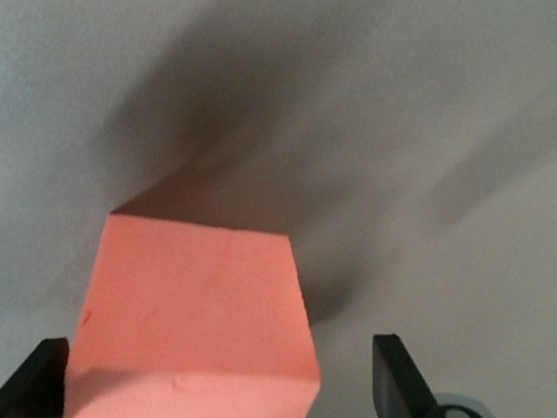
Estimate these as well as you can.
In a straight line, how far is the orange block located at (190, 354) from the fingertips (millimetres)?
Straight-line range from the fingertips to the orange block located at (190, 354): 45 mm.

